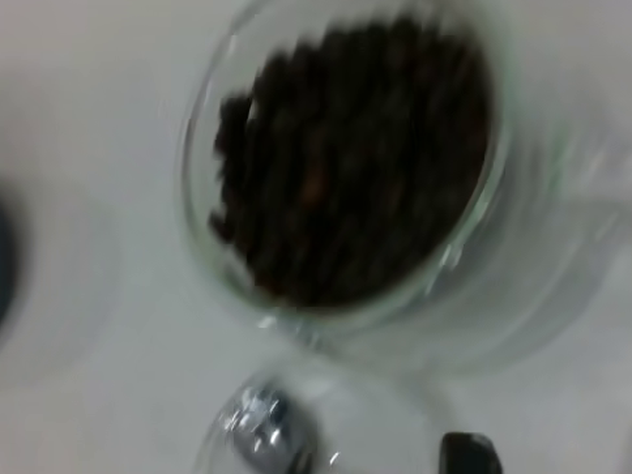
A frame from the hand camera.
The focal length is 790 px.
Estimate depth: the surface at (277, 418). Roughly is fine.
about 27 centimetres
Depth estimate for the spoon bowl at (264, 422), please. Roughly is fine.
about 27 centimetres
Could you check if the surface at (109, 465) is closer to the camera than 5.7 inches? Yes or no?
no
